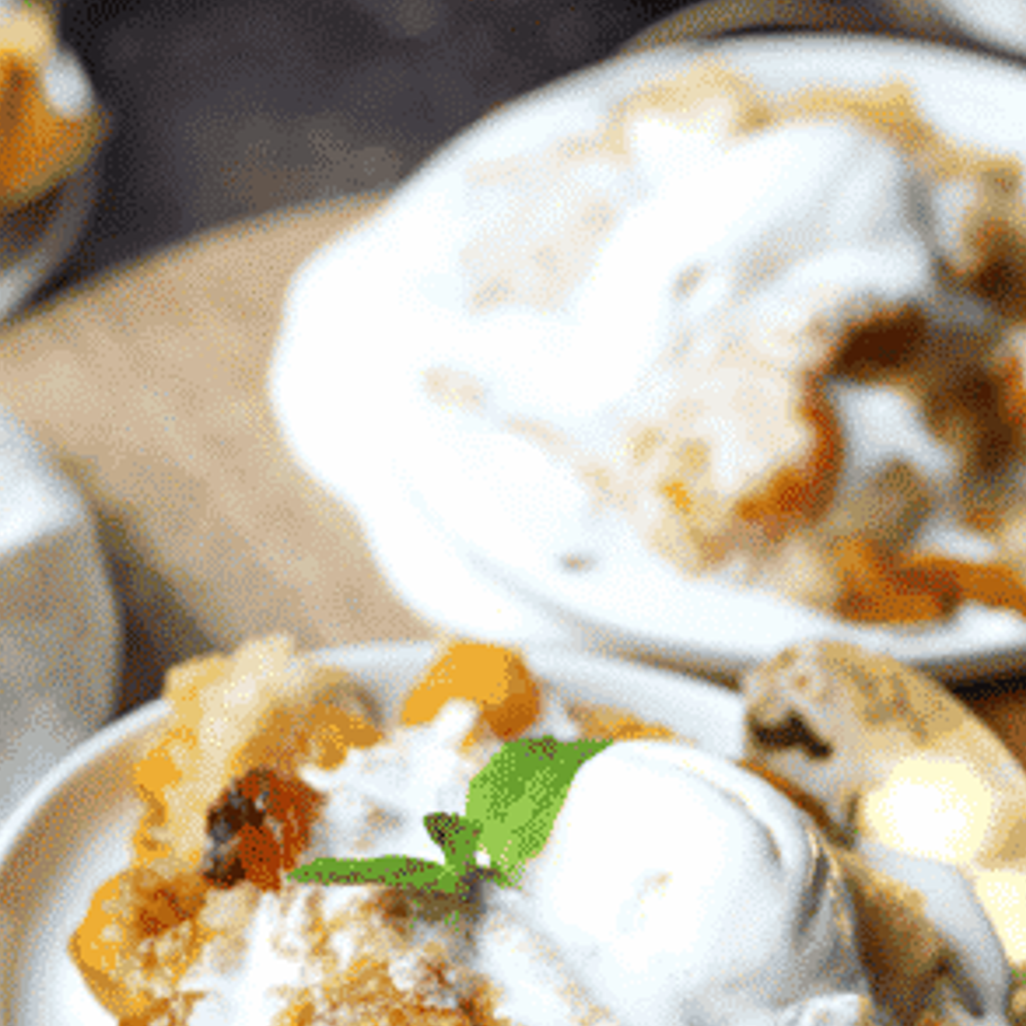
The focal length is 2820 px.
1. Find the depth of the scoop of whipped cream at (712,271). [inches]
20.9 inches
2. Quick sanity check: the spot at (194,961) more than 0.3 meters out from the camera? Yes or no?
Yes
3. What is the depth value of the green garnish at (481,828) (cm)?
38.7 centimeters
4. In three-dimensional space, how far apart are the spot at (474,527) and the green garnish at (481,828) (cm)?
13.5 centimeters
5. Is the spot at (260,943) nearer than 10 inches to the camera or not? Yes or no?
No
